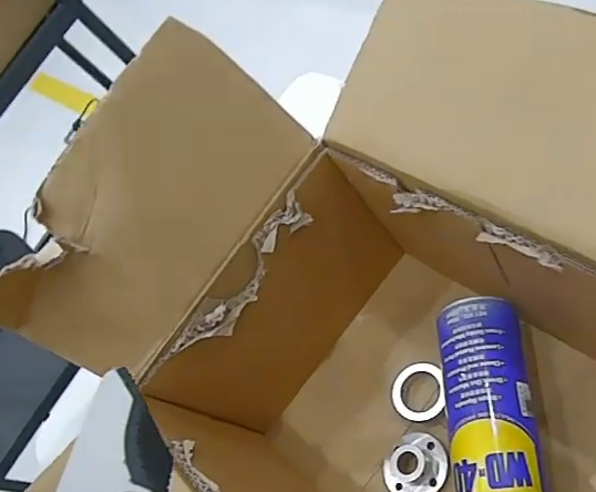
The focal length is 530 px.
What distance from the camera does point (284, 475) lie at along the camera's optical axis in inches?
16.97

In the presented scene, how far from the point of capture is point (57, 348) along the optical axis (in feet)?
1.300

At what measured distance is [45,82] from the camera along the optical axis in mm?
2515

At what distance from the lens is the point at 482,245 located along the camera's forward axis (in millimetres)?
344

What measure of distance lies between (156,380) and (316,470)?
156 mm

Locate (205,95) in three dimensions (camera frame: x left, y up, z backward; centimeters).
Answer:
(6.1, 10.0, -40.2)

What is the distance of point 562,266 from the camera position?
274 mm

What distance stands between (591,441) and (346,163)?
0.272 meters

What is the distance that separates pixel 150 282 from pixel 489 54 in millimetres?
269

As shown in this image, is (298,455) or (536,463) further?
(298,455)

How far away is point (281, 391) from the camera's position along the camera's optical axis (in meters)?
0.492

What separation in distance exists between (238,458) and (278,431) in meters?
0.094

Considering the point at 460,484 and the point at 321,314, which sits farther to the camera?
the point at 321,314

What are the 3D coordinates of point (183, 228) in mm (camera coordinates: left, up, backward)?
(77, 9, -403)

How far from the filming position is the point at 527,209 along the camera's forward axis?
281 millimetres

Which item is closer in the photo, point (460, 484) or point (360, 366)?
point (460, 484)

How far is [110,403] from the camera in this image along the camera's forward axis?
110mm

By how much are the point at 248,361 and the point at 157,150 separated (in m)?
0.175

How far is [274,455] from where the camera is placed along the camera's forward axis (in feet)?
1.509

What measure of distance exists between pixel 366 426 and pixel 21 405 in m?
0.773

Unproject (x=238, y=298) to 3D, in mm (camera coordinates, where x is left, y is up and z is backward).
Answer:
(43, -42, -423)
